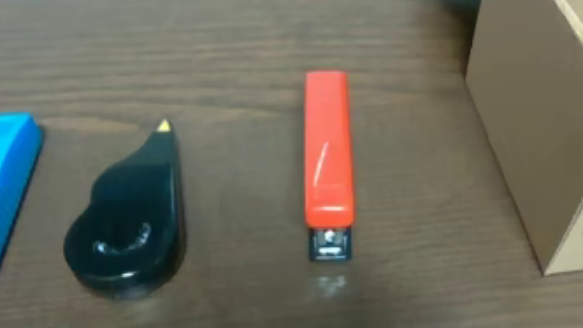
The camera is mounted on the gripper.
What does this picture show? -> A red stapler and a black teardrop-shaped item with a yellow tip lie on a brown wood-grain table, with part of a blue object on the left and a brown box on the right.
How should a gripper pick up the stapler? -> Close the gripper across its narrow sides near the middle and lift gently.
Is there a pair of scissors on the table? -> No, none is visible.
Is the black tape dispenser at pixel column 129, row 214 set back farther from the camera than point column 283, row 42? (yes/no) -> No
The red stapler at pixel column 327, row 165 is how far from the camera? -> 0.237 m
